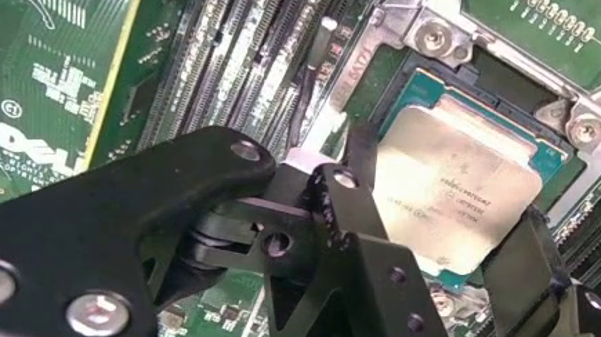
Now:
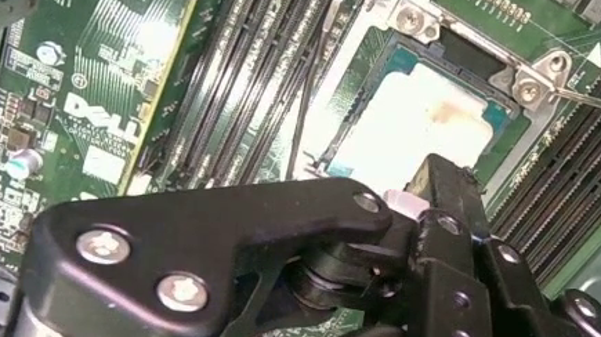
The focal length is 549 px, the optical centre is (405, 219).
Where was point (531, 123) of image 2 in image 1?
[586, 167]
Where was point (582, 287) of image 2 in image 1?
out of view
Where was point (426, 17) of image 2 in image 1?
[455, 34]
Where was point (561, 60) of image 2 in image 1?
out of view
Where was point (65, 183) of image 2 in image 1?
hidden
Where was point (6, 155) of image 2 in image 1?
out of view
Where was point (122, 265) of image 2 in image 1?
on the gripper
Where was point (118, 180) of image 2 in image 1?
hidden
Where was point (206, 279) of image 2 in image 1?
on the gripper
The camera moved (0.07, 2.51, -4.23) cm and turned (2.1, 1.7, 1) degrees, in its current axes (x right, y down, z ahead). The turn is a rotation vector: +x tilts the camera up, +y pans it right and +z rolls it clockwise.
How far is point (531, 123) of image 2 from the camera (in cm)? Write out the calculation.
Same point in image 1: (586, 167)
Lens distortion: small
With the camera's turn undone = (586, 167) rotated by (-2.1, -1.7, -1) degrees = (567, 185)
Parallax in y = 185 - 123 = 62 px
Pixels from centre = 185 - 219 = -34 px
Depth = (focal length * move down - pixels from centre * move ahead) / parallax = (549 * 2.51 - (-34) * (-4.23)) / 62 = (1377.99 - 143.82) / 62 = 1234.17 / 62 = 19.9 cm
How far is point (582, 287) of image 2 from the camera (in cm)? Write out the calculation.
Same point in image 1: out of view, so can't triangulate
Depth ~ 22.9 cm
